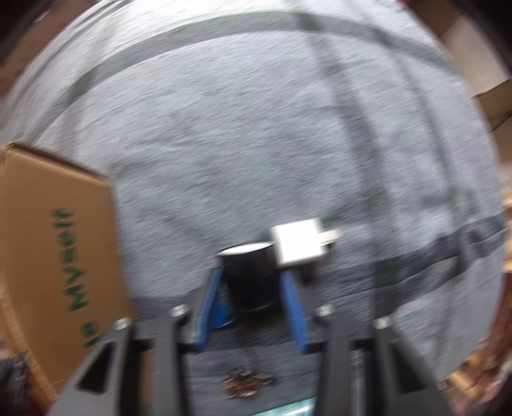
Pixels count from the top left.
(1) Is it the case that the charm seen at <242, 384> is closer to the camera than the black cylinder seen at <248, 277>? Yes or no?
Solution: no
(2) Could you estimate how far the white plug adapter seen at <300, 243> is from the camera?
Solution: about 11.7 cm
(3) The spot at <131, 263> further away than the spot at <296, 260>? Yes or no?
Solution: yes
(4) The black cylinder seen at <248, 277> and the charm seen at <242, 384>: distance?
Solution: about 11.8 cm
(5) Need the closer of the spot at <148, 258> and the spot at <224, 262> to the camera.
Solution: the spot at <224, 262>
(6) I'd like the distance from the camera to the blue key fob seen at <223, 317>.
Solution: about 13.4 cm
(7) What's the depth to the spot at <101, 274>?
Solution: about 11.3 cm
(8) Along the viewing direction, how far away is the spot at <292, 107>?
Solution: about 13.6 cm
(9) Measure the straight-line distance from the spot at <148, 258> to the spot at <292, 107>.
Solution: about 16.6 cm
